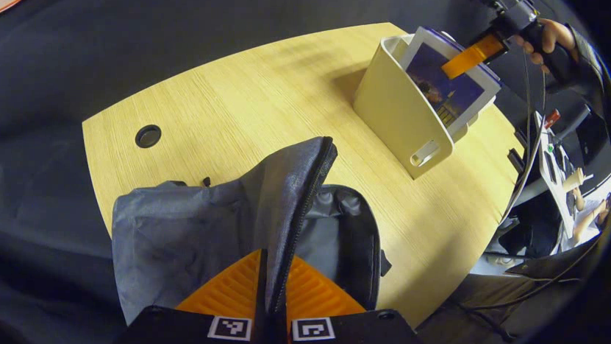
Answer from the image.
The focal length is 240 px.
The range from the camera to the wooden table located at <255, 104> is 18.0 inches.
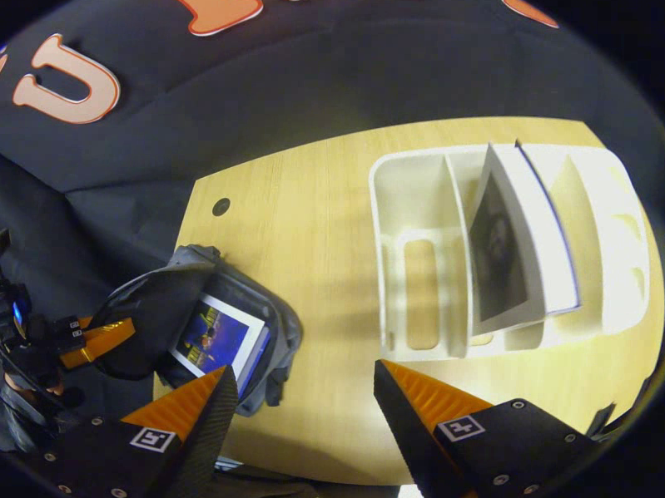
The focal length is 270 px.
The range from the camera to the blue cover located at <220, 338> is 15.5 inches.
